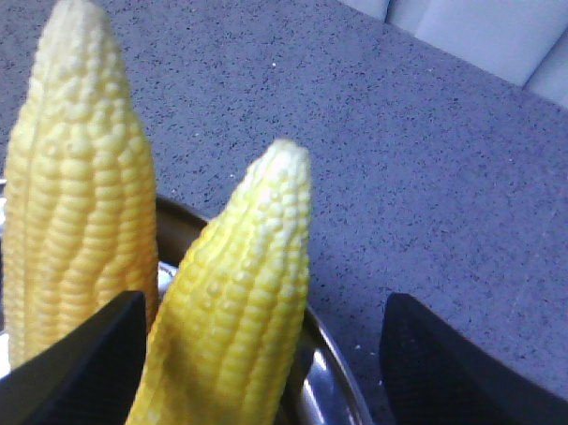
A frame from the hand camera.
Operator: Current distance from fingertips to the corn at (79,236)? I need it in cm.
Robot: 6.2
